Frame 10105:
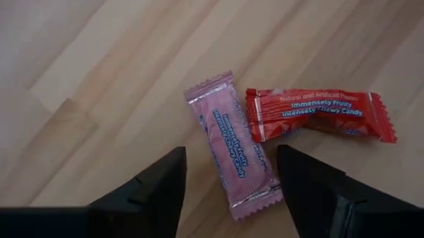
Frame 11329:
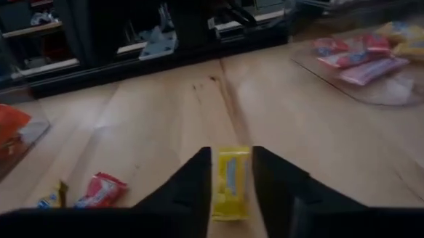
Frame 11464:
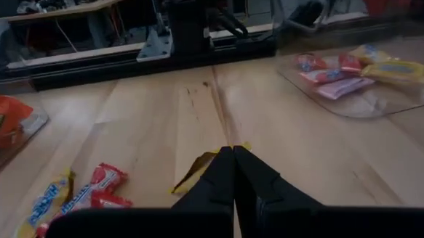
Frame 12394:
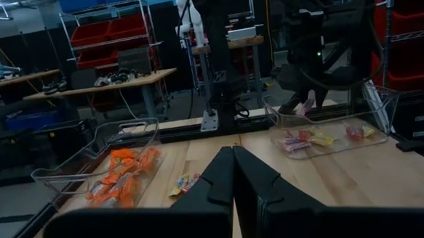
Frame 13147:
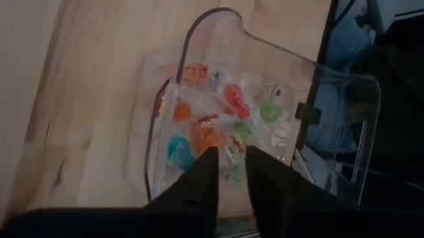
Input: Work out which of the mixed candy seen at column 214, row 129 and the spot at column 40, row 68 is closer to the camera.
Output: the spot at column 40, row 68
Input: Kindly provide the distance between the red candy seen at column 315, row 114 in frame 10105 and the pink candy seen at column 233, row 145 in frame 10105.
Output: roughly 3.7 cm
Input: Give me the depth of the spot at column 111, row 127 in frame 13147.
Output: roughly 21.2 cm
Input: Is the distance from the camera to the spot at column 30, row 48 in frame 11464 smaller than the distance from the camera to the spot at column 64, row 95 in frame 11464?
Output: no
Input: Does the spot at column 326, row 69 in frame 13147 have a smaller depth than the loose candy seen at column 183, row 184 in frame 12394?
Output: yes
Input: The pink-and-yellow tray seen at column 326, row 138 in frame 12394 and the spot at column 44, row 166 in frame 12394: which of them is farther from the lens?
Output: the spot at column 44, row 166 in frame 12394
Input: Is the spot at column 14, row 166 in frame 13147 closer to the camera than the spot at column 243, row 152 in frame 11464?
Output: no
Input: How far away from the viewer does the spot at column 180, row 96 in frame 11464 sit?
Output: roughly 28.2 cm
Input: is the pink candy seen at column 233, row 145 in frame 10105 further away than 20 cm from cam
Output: no
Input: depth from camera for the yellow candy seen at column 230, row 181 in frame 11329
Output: roughly 12.9 cm
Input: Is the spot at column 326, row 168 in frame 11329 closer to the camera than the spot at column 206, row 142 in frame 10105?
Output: no
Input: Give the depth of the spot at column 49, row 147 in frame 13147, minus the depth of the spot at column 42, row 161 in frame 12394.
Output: -212.0 cm
